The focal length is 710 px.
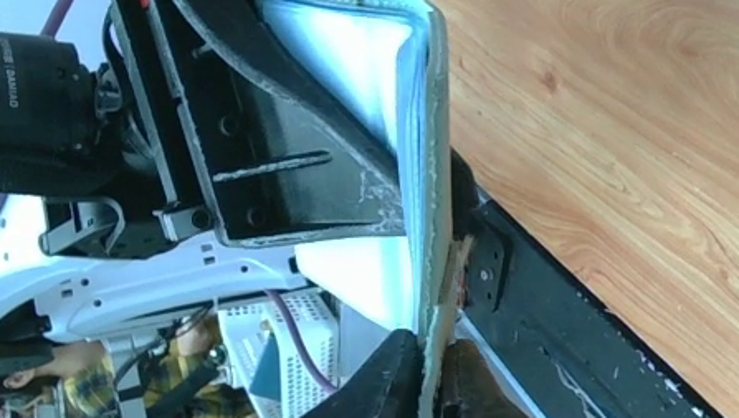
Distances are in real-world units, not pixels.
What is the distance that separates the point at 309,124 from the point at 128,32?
0.074 metres

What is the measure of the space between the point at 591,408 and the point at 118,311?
0.354m

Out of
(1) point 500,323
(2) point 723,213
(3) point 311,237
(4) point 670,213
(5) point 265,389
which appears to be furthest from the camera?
(5) point 265,389

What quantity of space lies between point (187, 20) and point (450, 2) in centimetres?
41.7

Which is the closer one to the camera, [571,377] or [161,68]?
[161,68]

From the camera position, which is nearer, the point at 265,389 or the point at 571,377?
the point at 571,377

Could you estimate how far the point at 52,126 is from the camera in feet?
0.934

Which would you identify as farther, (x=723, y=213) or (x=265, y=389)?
(x=265, y=389)

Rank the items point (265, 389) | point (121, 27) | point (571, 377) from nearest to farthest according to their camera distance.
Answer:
point (121, 27) < point (571, 377) < point (265, 389)

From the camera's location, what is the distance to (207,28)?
0.215m

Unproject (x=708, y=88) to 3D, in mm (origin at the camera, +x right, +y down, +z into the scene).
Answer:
(172, -62, 346)

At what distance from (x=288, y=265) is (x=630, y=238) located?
26.6 cm

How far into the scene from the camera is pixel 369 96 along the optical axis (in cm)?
19.2

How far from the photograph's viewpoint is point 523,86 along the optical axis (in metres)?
0.509

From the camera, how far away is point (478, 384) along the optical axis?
0.111 m

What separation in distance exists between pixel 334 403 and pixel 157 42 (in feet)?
0.559

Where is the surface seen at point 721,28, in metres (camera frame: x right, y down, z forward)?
(0.173, -0.089, 0.334)

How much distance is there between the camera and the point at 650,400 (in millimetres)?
415

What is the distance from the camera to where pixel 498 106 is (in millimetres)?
547

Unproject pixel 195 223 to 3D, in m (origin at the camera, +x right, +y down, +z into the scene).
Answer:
(-0.058, 0.006, 0.249)

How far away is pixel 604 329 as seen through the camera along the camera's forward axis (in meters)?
0.453

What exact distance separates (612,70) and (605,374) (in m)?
0.199

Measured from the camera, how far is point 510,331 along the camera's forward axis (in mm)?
570
